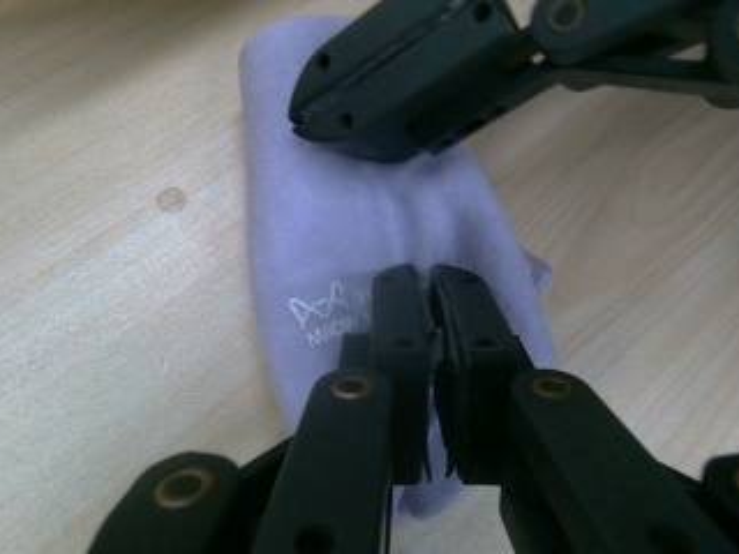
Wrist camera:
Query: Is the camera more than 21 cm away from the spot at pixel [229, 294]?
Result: No.
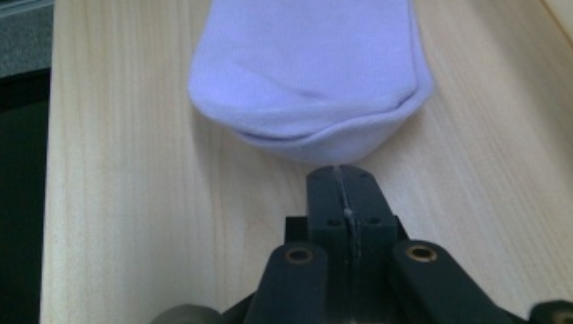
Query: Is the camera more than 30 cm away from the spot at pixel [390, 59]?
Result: No.
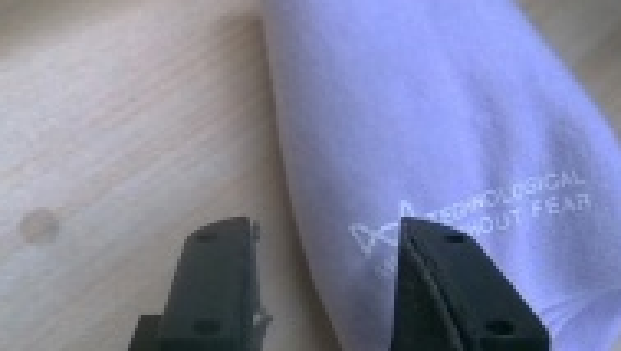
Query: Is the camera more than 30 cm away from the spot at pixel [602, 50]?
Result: No.
